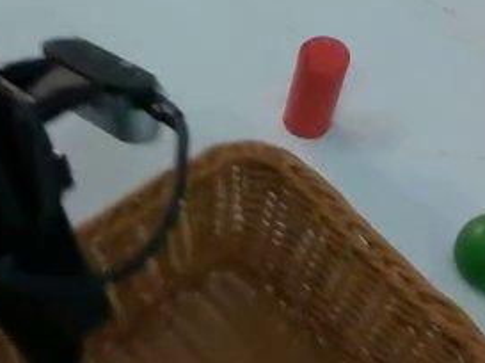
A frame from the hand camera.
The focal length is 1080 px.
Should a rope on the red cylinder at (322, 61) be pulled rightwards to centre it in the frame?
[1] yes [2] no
2
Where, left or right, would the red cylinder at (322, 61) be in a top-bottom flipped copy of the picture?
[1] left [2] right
2
